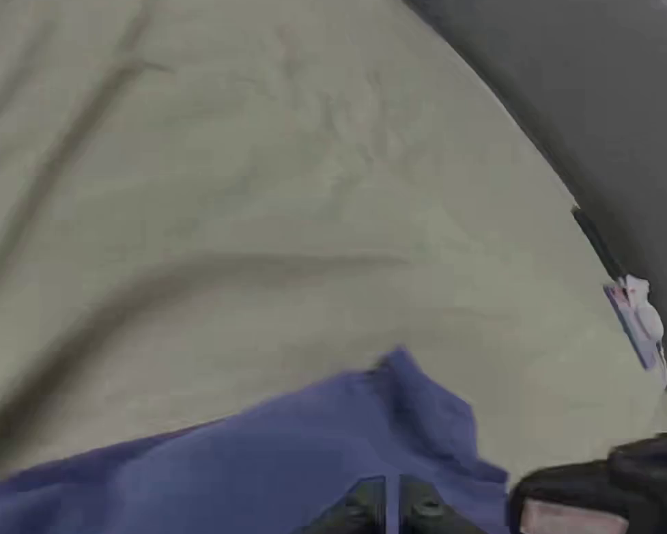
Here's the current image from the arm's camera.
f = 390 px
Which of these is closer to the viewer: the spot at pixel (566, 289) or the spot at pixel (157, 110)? the spot at pixel (157, 110)
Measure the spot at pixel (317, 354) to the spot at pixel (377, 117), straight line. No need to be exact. ~336 millimeters
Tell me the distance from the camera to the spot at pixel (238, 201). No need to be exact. ~273 millimeters
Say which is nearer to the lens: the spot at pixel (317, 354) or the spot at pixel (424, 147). the spot at pixel (317, 354)
